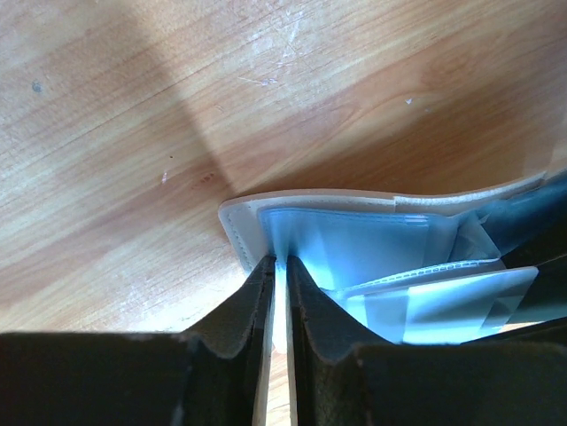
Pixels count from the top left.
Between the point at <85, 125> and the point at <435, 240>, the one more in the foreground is the point at <85, 125>.
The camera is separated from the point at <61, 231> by 11.5 centimeters.
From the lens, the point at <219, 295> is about 15.7 centimeters away.
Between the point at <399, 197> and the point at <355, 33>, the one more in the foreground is the point at <355, 33>.
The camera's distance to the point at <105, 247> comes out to 12.4 centimeters.
